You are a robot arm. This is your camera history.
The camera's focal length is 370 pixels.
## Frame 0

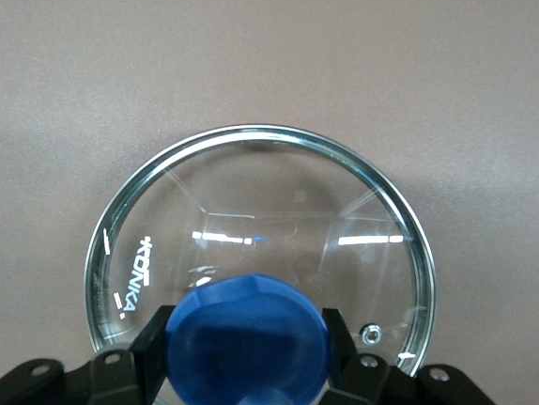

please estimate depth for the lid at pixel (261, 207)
204 mm.
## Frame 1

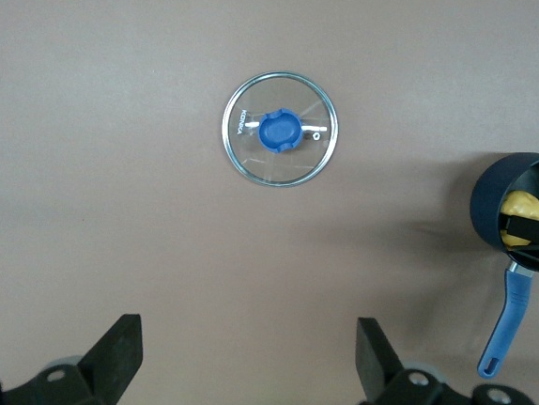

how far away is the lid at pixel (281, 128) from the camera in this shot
507 mm.
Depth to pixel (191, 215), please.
581 mm.
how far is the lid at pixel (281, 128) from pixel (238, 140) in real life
81 mm.
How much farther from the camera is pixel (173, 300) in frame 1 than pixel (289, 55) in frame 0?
403 mm.
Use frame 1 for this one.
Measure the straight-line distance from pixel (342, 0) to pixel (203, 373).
642 mm.
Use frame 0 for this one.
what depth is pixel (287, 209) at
205 mm.
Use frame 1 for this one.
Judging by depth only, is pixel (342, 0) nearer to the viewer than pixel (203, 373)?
Yes.
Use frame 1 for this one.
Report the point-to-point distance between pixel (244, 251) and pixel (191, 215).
103 mm.
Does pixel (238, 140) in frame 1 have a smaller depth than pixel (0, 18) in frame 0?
No.
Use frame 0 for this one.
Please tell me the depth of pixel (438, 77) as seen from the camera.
213 mm.
